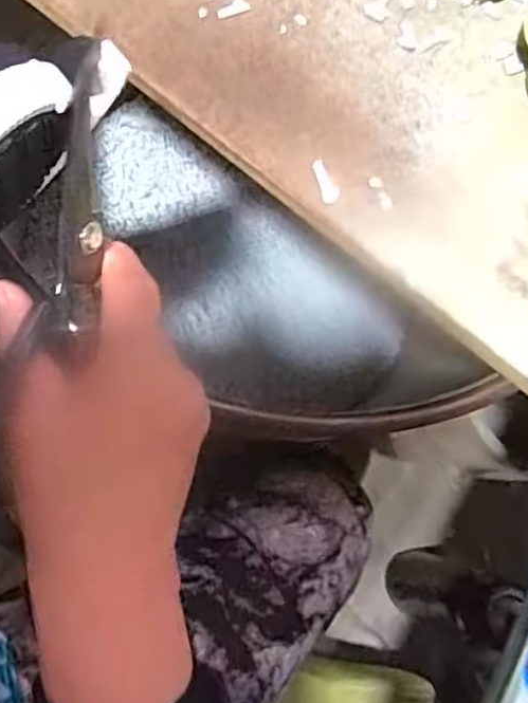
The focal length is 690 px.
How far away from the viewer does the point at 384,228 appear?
0.421 m

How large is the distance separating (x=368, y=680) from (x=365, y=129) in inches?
26.32

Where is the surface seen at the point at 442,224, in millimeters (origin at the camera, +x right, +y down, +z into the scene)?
(106, -82, 427)

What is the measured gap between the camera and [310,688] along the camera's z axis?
824 millimetres

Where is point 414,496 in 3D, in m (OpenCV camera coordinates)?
(0.206, 0.192, 1.061)

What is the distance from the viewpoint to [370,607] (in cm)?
102.7

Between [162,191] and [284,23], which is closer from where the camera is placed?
[284,23]

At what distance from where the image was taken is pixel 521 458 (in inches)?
36.94

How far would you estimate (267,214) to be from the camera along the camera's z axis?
0.901 metres

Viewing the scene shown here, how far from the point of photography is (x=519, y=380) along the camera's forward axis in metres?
0.422

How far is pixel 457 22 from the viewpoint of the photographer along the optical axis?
17.60 inches

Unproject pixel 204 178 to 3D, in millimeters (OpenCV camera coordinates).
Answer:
(-83, -242, 901)

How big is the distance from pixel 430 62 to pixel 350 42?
0.053m

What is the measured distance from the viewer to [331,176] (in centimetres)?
41.7

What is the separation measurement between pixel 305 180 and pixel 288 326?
0.466 m

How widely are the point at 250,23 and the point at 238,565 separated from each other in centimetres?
35.7

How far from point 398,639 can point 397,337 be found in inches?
16.60

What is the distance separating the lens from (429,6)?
17.46 inches

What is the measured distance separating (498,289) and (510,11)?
0.634 feet
